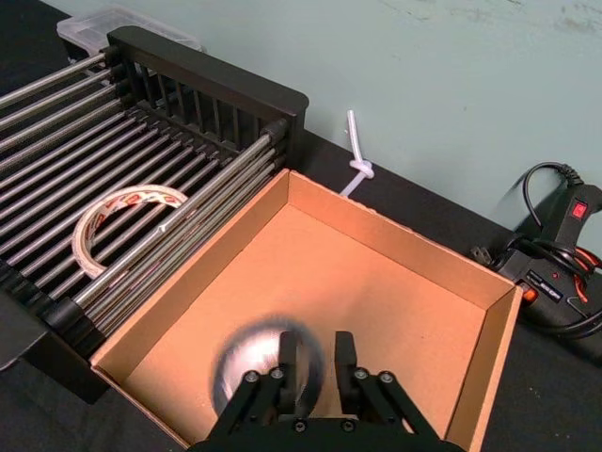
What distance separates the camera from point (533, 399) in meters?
0.25

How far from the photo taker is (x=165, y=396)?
23.0 centimetres

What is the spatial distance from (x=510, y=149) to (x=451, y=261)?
4.34 inches

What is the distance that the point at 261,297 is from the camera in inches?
10.94

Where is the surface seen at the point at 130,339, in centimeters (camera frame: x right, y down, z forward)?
(-10.4, 6.5, 22.1)

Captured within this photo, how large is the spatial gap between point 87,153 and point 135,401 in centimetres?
25.2

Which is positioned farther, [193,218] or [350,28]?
[350,28]

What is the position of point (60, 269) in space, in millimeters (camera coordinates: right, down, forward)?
(-176, 28, 266)

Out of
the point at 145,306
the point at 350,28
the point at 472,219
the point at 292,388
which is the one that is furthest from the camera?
the point at 472,219

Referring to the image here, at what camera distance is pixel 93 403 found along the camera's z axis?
0.23 meters

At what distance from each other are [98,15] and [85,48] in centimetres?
6.8

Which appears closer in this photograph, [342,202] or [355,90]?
[342,202]

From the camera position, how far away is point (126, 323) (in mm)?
216

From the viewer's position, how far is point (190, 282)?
252 millimetres

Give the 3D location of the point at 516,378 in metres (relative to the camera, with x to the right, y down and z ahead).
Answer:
(0.148, 0.101, 0.254)

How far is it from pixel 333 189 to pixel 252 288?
12.9 cm

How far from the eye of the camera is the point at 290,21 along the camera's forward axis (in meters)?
0.34

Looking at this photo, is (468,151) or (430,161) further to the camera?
(430,161)

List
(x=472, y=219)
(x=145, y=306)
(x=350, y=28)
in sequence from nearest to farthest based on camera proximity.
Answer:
(x=145, y=306) < (x=350, y=28) < (x=472, y=219)

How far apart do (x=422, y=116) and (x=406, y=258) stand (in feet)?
0.42

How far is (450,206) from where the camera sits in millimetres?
352

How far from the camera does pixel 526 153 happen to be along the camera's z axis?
0.29 meters

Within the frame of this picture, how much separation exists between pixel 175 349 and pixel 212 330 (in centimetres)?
2.7
